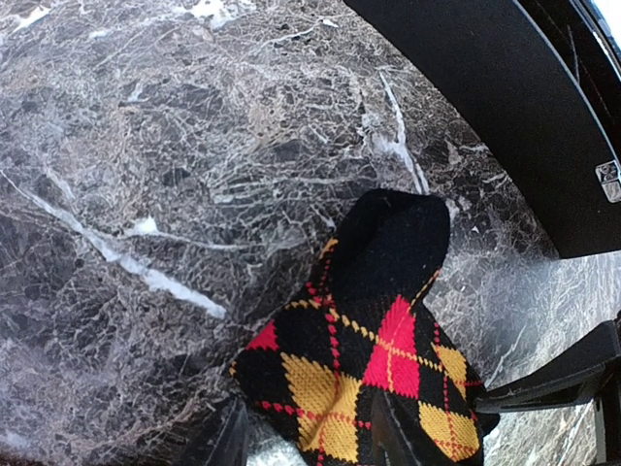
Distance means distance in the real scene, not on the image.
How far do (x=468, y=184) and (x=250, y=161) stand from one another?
12.5 cm

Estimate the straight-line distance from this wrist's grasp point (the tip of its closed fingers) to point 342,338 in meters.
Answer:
0.025

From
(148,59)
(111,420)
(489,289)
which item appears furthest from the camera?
(489,289)

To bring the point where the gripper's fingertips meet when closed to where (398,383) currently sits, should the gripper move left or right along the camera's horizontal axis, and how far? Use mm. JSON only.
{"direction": "right", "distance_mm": 36}

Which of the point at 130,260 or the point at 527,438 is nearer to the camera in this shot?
the point at 130,260

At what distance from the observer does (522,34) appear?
0.120 metres

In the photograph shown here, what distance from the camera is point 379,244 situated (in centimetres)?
10.7

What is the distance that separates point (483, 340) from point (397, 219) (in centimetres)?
10.7

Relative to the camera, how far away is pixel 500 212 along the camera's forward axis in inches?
7.20

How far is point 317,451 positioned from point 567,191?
0.209m

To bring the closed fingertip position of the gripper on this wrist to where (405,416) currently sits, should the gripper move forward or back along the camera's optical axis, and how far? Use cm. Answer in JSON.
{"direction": "back", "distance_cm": 1.8}

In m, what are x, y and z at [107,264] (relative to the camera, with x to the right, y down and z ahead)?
(-0.067, 0.011, 0.101)

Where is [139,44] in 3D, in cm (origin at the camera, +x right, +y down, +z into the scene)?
(-7.1, -8.3, 11.7)

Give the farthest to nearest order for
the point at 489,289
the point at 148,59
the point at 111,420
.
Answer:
the point at 489,289, the point at 148,59, the point at 111,420

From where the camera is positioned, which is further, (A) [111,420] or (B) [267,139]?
(B) [267,139]

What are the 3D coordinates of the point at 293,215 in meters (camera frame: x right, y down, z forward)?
(-0.003, -0.007, 0.130)

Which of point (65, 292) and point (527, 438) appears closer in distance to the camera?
point (65, 292)

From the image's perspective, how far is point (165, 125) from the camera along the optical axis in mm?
117

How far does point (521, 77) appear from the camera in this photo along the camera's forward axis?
138 millimetres

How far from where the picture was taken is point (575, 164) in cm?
15.1

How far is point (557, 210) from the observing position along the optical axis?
184 mm

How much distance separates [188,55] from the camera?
4.93 inches

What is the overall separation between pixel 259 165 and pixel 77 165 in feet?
0.234

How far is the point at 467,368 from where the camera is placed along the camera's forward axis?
144mm

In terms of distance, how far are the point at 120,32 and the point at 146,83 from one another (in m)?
0.033

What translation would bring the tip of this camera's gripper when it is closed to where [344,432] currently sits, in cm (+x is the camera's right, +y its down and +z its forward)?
(1.3, 1.9, 1.5)
